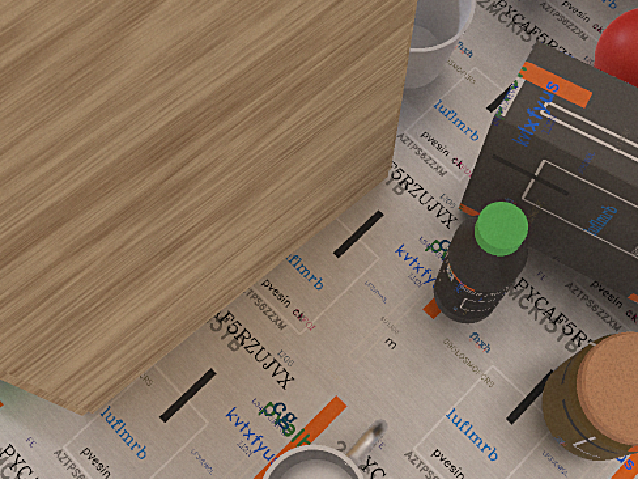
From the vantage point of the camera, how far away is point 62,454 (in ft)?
1.986

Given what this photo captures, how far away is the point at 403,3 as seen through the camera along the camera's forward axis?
0.439 m

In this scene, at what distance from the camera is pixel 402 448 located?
60.2 cm

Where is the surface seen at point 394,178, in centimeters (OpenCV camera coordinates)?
(6.0, -4.9, 67.1)

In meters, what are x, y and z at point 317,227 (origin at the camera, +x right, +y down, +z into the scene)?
(-0.001, -0.010, 0.643)

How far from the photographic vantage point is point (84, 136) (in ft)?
1.086

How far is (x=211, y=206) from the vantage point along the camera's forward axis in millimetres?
471

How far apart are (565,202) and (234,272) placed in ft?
0.759

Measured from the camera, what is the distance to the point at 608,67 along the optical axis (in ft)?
2.123

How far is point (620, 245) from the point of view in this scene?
568 millimetres

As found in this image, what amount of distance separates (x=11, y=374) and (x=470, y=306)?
11.89 inches

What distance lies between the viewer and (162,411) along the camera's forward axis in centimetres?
61.4

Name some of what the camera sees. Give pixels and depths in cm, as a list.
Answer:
- jar [619,397]: 51.2 cm
- bottle [481,263]: 51.9 cm
